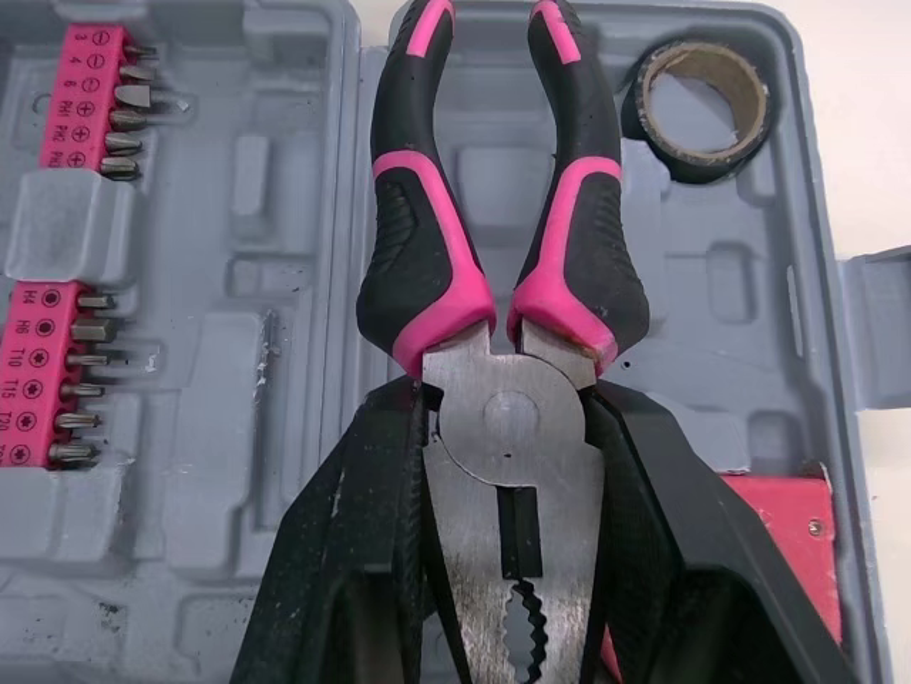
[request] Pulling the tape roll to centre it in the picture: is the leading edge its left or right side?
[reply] Left.
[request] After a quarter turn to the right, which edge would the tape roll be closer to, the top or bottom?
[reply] Bottom.
